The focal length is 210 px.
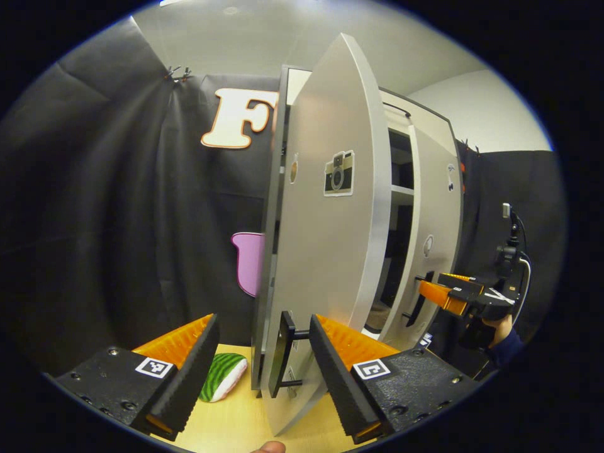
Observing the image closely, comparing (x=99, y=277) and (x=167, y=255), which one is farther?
(x=167, y=255)

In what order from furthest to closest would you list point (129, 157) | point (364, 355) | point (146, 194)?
point (146, 194), point (129, 157), point (364, 355)

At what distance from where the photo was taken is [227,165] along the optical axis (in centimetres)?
59.5

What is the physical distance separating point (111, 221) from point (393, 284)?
91.7 centimetres

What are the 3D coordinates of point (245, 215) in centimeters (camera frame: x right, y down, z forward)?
(-18.1, -4.1, 63.1)

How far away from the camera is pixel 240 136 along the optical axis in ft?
1.923

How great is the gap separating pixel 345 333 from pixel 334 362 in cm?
3.4

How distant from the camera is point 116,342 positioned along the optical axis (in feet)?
0.874

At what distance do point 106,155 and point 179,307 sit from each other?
0.648 meters

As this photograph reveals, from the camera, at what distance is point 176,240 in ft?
1.912

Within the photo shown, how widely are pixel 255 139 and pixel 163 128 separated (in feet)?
1.114

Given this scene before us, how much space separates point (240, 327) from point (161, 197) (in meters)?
0.629

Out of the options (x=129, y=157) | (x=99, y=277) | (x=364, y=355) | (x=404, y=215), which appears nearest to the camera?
(x=364, y=355)

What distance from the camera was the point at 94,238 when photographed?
26.0 centimetres

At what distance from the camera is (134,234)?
41.7 centimetres

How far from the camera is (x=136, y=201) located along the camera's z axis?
418 millimetres

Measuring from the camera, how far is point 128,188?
0.379 meters

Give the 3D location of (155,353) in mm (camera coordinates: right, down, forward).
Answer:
(-70, 74, 61)

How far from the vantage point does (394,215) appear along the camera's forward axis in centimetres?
70.3

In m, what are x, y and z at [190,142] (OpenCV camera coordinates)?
(-0.366, -0.333, 0.553)

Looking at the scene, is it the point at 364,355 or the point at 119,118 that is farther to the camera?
the point at 119,118

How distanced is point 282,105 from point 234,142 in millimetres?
320

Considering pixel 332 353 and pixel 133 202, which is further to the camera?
pixel 133 202
